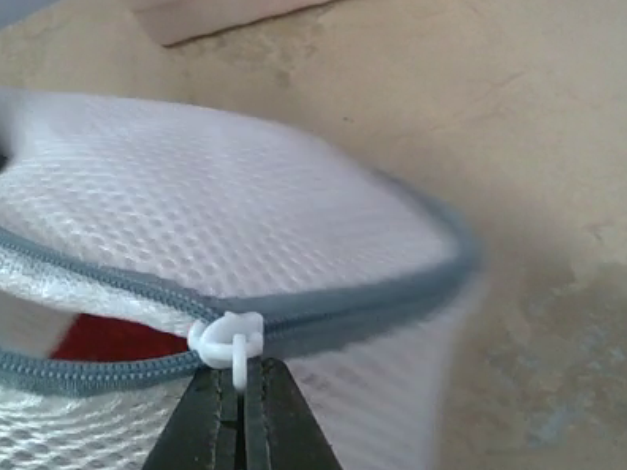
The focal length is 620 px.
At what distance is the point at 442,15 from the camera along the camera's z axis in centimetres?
41.6

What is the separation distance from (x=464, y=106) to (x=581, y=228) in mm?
100

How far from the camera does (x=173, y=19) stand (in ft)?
1.446

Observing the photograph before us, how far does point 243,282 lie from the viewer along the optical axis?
12.1 centimetres

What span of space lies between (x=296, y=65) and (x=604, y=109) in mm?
188

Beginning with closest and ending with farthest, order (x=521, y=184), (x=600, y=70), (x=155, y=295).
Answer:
(x=155, y=295) → (x=521, y=184) → (x=600, y=70)

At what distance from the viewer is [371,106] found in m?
0.379

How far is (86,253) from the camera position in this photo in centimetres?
11.8

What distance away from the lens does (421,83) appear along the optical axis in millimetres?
381

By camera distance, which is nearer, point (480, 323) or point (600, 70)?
point (480, 323)

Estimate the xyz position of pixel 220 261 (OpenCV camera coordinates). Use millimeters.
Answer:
(-19, 5, 124)

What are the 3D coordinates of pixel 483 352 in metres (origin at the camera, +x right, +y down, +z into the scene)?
(0.071, 0.049, 0.276)

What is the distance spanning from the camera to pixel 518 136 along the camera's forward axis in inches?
13.42

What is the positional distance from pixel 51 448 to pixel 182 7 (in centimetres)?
37.6

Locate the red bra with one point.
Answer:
(111,337)

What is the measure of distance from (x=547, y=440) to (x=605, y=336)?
0.167 feet

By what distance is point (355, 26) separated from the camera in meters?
0.431

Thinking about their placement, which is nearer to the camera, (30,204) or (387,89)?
(30,204)
